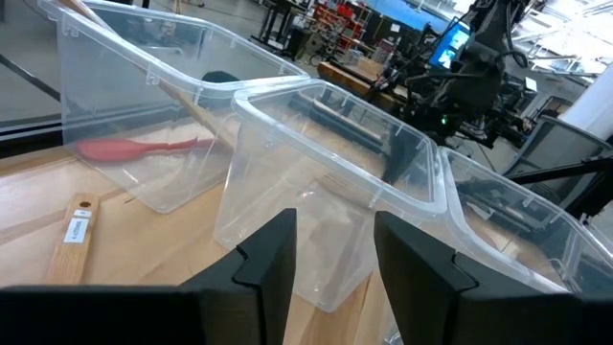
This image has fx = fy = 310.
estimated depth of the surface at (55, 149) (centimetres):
33.7
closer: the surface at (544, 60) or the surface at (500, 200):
surface at (500, 200)
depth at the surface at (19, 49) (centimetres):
207.4
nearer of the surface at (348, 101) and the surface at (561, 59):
surface at (348, 101)
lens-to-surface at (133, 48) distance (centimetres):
23.8
